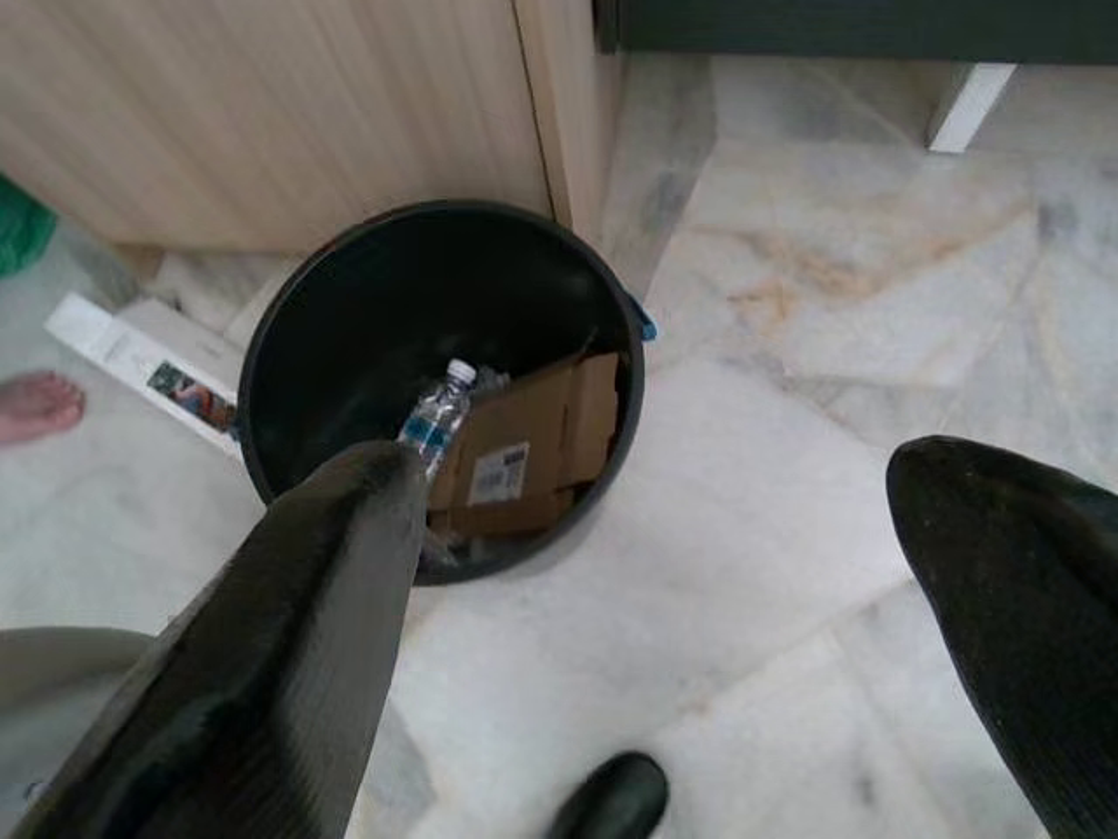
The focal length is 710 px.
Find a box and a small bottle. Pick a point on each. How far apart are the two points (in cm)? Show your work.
Box: pixel (533, 437), depth ≈ 60.5 cm
Small bottle: pixel (437, 418), depth ≈ 70.8 cm
Offset across the image ≈ 10.1 cm
Depth offset = 70.8 − 60.5 = 10.3 cm
Total distance = √(offset across the image² + depth offset²) = √(10.1² + 10.3²) = 14.4 cm
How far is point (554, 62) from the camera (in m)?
0.479
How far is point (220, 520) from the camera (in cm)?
77.0
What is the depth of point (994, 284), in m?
0.755
